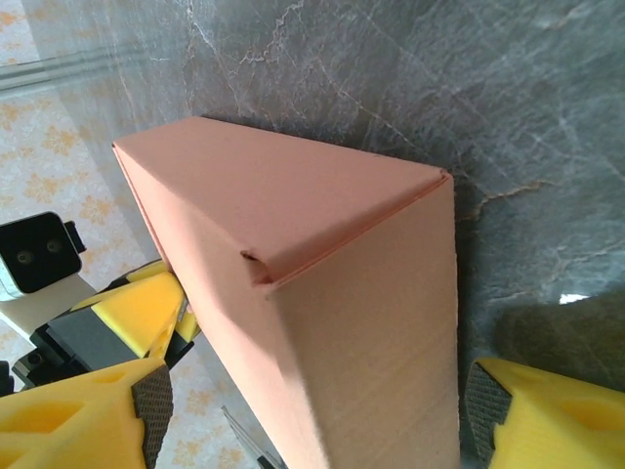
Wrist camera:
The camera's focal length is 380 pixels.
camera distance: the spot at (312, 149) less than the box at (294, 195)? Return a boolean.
False
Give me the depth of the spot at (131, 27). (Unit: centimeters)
Approximately 21 centimeters.
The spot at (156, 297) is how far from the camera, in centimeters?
That's 19 centimeters.
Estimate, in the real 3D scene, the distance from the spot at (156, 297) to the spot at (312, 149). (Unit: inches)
Roughly 5 inches in a straight line.
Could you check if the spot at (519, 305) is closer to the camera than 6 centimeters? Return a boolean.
False
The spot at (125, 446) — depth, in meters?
0.07 meters from the camera.
